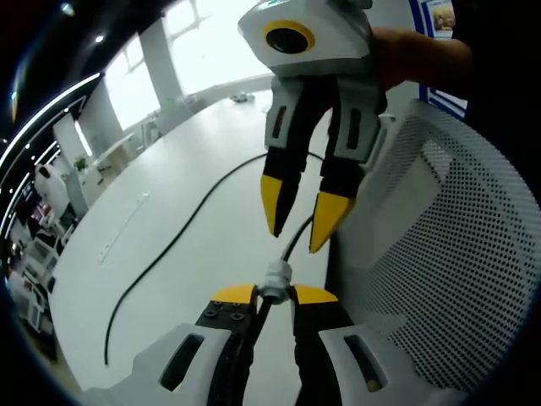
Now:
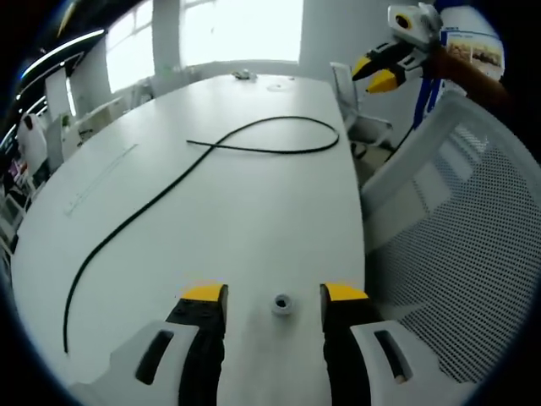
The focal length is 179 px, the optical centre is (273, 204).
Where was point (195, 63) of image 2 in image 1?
[196, 91]
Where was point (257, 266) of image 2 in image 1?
hidden
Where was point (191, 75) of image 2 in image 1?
[194, 104]
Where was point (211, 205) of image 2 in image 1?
[204, 254]
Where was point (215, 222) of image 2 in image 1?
[207, 269]
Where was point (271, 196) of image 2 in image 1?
[249, 242]
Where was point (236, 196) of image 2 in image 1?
[222, 245]
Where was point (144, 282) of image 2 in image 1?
[162, 313]
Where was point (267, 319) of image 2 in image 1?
hidden
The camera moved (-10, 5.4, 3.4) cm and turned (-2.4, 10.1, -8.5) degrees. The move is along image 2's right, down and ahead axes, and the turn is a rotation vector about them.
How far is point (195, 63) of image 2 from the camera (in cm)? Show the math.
In image 1: (196, 91)
Lens distortion: too large to triangulate
Estimated depth ≈ 175.8 cm
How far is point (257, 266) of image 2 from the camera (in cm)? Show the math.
In image 1: hidden, so can't triangulate
Estimated depth ≈ 18.7 cm
